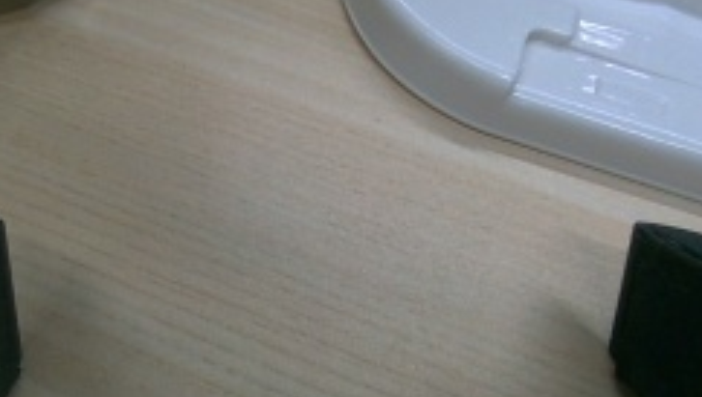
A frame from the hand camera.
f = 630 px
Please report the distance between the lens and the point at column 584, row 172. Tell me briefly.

The depth of the point at column 584, row 172 is 120mm.

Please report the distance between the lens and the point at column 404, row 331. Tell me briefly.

The depth of the point at column 404, row 331 is 101mm.

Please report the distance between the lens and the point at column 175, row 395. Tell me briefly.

The depth of the point at column 175, row 395 is 92mm.

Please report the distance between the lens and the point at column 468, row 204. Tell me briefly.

The depth of the point at column 468, row 204 is 113mm.

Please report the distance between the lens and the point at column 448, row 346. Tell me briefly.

The depth of the point at column 448, row 346 is 101mm.

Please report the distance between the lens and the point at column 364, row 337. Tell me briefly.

The depth of the point at column 364, row 337 is 100mm.

